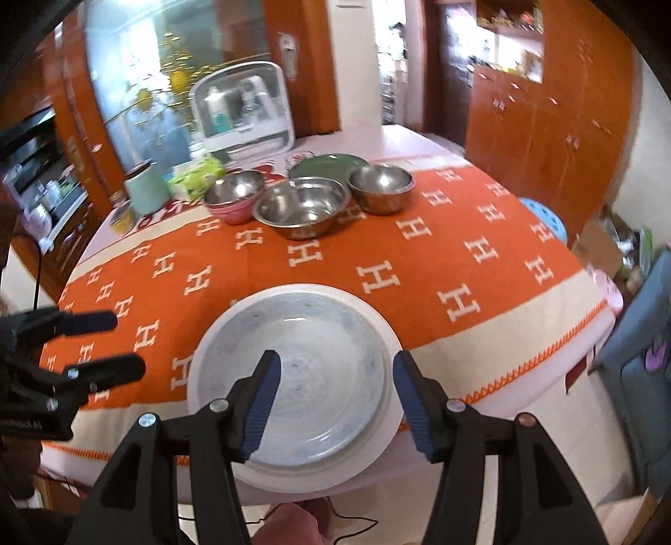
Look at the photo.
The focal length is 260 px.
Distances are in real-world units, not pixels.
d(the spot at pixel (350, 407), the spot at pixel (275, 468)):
87 millimetres
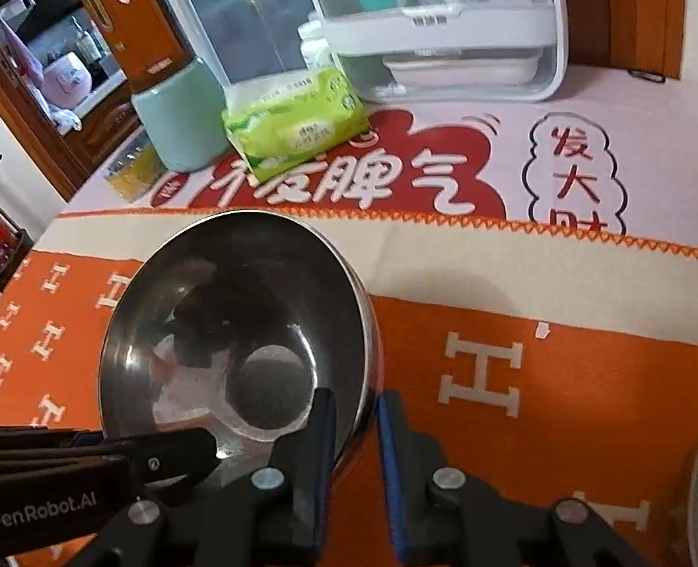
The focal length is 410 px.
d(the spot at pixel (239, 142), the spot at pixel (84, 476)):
333 millimetres
